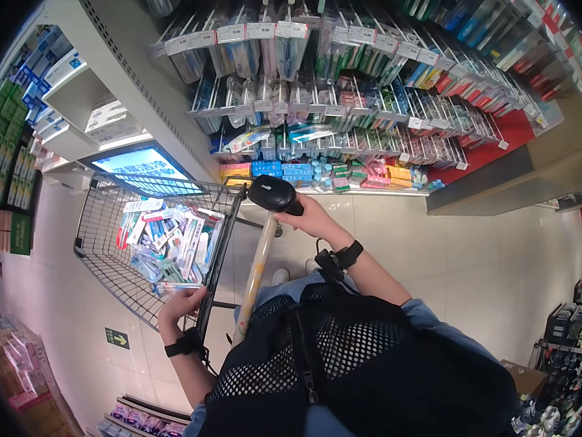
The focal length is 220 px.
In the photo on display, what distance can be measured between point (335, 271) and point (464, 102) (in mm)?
984

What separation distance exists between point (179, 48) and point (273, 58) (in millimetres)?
285

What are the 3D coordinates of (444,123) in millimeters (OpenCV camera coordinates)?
(567, -361, 633)

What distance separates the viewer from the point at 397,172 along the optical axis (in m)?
1.265

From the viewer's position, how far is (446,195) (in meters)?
1.324

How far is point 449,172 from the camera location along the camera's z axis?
1.178m

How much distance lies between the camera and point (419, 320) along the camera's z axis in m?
0.297

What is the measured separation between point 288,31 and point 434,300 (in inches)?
78.89

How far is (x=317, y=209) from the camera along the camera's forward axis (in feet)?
1.360

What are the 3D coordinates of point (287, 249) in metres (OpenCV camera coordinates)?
(-0.023, 0.194, 1.378)

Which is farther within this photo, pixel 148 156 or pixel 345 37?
pixel 148 156

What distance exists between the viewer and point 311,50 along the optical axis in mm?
619

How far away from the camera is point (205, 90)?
695mm

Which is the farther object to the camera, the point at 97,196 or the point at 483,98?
the point at 97,196

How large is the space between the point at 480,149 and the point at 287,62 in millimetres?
1108

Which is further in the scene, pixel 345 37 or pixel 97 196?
pixel 97 196

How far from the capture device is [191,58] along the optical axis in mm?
519

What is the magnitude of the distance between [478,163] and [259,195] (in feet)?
4.080

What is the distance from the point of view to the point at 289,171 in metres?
1.248

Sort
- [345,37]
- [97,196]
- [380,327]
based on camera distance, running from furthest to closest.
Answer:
[97,196], [345,37], [380,327]

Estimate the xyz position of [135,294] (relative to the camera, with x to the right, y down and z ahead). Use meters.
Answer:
(-0.545, 0.258, 0.603)

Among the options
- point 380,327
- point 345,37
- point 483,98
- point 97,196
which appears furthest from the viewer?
point 97,196

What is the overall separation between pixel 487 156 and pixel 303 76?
40.04 inches
